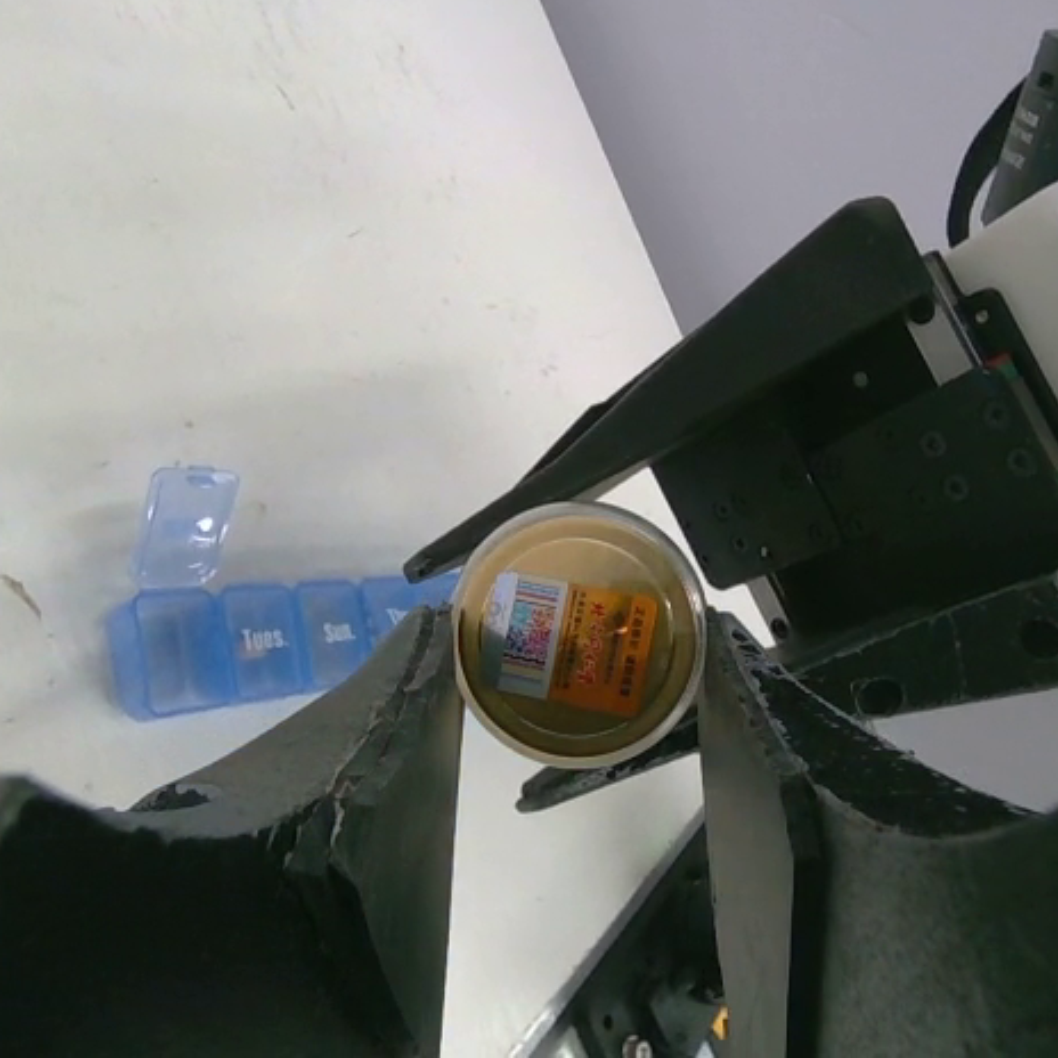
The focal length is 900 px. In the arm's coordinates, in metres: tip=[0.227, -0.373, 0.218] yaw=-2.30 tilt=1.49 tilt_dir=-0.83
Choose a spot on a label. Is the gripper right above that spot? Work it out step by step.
Label: pixel (564, 641)
Where the gripper would land: (587, 628)
Gap right in the picture ≈ -0.012 m
Gap up in the picture ≈ -0.008 m
Picture right, in the arm's axes = (cos(yaw), sin(yaw)) = (cos(-2.30), sin(-2.30)) = (-0.666, -0.746)
Picture up, in the arm's axes = (-sin(yaw), cos(yaw)) = (0.746, -0.666)
Move = gap right * picture right + gap up * picture up = -0.012 * (-0.666, -0.746) + (-0.008) * (0.746, -0.666) = (0.002, 0.014) m
New position = tip + move = (0.227, -0.373) + (0.002, 0.014) = (0.229, -0.359) m
Distance to move = sqrt(0.002^2 + 0.014^2) = 0.014 m
Lined up (within 0.02 m)? 0.014 < 0.02, so yes
